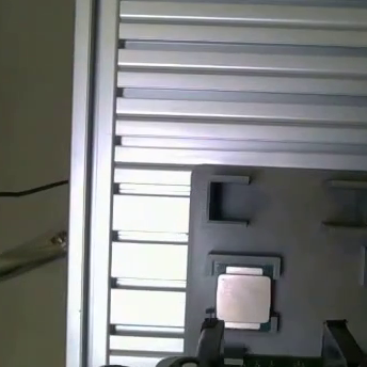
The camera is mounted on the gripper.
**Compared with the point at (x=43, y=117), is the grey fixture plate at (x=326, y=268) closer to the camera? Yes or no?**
yes

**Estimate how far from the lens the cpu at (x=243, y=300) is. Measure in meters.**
0.322 meters

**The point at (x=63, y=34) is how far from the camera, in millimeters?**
1265 millimeters

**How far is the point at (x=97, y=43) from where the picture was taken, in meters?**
0.370 meters

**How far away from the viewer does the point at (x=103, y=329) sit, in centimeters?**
36.1 centimeters

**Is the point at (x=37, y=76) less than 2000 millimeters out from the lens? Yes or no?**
yes

